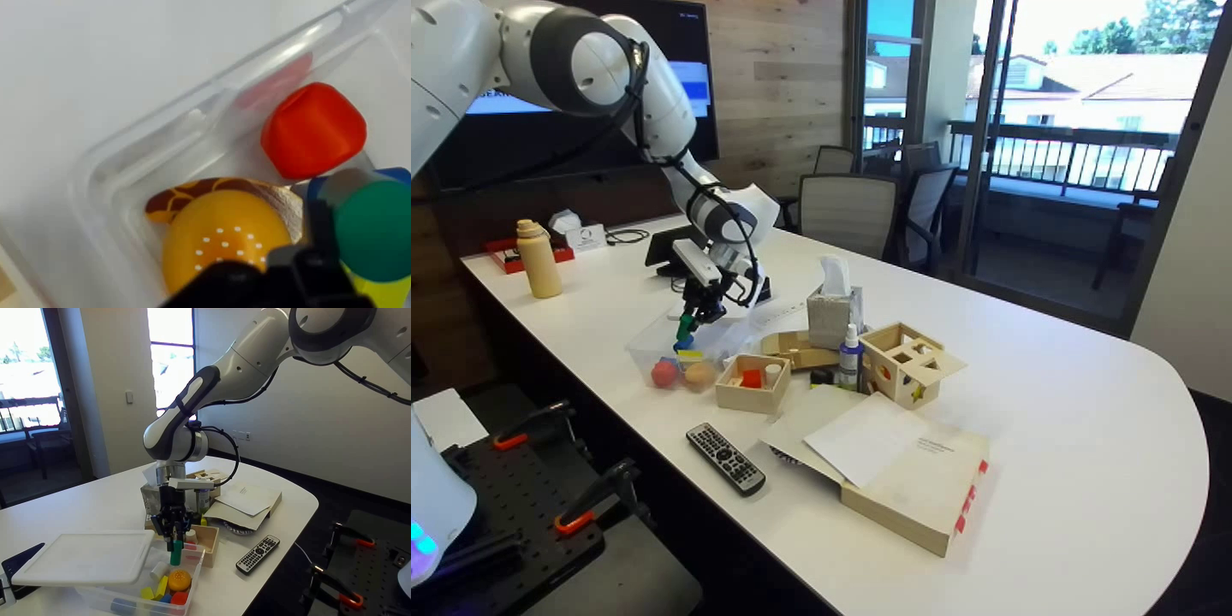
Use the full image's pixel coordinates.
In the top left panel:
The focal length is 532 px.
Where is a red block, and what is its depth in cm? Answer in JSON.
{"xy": [313, 131], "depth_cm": 29.0}
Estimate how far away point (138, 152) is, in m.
0.204
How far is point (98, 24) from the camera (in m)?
0.304
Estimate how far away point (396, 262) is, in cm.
15.7
